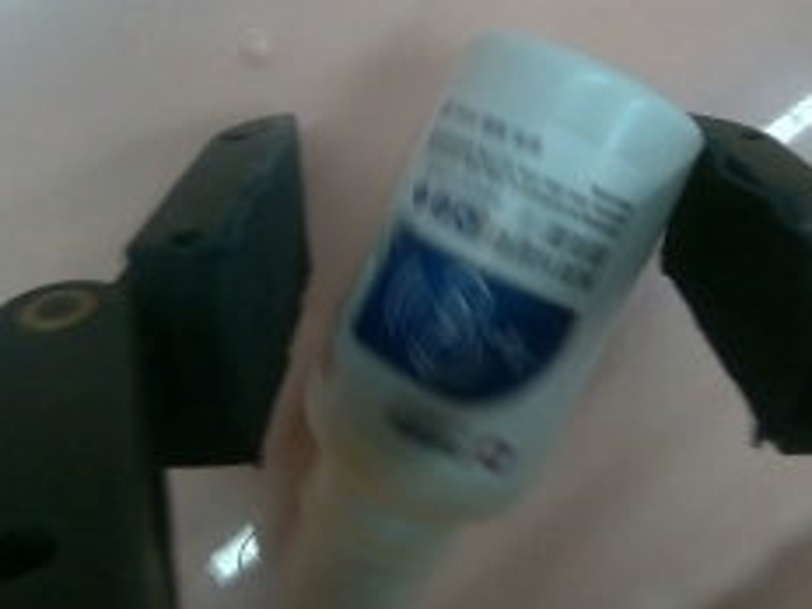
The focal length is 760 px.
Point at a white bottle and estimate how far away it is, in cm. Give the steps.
Pixel: (544, 180)
Opposite edges: (352, 304), (568, 412)
Apparent size = √((568 − 352)² + (412 − 304)²) = 241 px
True size ≈ 2.7 cm
Depth = focal length × true size ÷ apparent size = 760 × 2.7 ÷ 241 = 8.5 cm
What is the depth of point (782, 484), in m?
0.121
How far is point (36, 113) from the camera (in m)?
0.099
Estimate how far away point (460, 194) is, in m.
0.084
